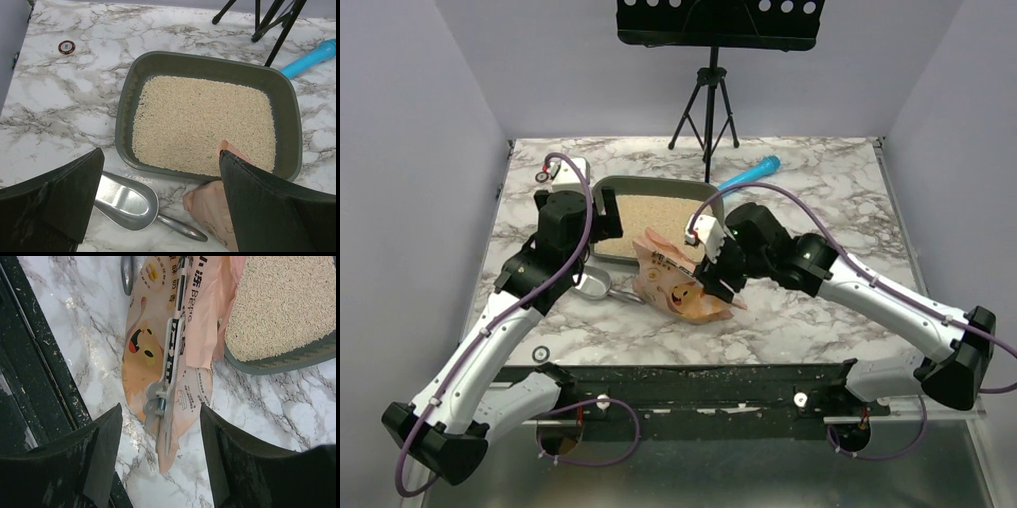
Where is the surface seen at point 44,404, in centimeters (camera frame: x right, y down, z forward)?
(-20.4, 3.5, 33.3)

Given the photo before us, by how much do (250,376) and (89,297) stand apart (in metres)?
0.291

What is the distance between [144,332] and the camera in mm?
228

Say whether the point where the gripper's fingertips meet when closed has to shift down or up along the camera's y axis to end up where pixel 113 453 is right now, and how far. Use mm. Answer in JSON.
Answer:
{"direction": "down", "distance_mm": 23}

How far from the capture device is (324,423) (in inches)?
14.14

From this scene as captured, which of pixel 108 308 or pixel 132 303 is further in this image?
pixel 108 308

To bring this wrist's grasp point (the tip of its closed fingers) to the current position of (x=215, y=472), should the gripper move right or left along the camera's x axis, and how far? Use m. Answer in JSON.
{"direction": "right", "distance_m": 0.029}

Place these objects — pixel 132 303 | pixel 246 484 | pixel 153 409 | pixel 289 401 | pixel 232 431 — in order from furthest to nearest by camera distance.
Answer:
1. pixel 289 401
2. pixel 132 303
3. pixel 153 409
4. pixel 232 431
5. pixel 246 484

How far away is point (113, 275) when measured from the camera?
324 millimetres

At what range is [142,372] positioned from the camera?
0.249 m

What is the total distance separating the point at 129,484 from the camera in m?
0.349

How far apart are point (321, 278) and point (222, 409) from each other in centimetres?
27.0

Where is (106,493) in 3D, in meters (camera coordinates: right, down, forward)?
(-0.034, 0.060, 0.110)

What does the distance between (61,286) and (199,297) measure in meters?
0.233

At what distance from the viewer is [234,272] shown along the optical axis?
0.212 m

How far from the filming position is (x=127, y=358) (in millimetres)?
257

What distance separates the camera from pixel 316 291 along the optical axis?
1.099 ft

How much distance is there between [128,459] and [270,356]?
0.293m

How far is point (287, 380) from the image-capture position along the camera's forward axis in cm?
35.0

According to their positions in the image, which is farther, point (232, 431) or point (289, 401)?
point (289, 401)

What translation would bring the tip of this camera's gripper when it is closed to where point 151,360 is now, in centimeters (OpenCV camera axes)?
(-1.5, -4.5, 8.6)

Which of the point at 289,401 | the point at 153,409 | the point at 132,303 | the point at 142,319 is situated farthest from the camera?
the point at 289,401

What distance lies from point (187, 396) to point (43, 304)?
272 mm

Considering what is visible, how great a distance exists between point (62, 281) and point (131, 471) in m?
0.329

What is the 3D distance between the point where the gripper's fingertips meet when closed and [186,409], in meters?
0.101

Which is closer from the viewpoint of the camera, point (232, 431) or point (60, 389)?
point (232, 431)

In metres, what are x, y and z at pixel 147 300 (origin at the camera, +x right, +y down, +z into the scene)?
(-0.025, -0.093, 0.231)
